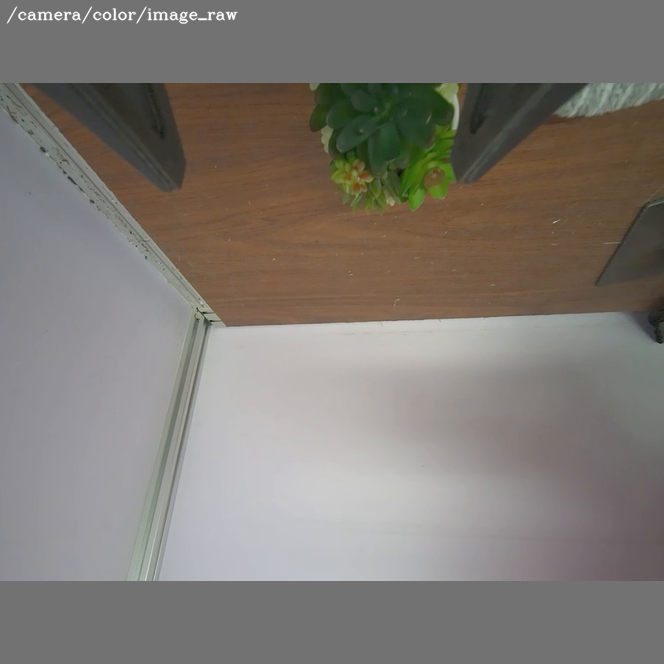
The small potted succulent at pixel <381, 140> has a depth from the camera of 143 millimetres.
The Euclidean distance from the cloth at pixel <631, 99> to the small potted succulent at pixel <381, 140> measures 197 millimetres.
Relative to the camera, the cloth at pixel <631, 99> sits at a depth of 192 millimetres.
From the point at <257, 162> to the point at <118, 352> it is 302 millimetres.
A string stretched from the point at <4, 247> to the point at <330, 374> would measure 401 millimetres.
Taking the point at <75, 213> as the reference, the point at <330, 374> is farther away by 171 millimetres.
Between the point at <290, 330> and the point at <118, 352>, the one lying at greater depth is the point at <290, 330>.
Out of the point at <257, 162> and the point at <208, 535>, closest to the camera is the point at <257, 162>.
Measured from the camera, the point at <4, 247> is 251 millimetres away.
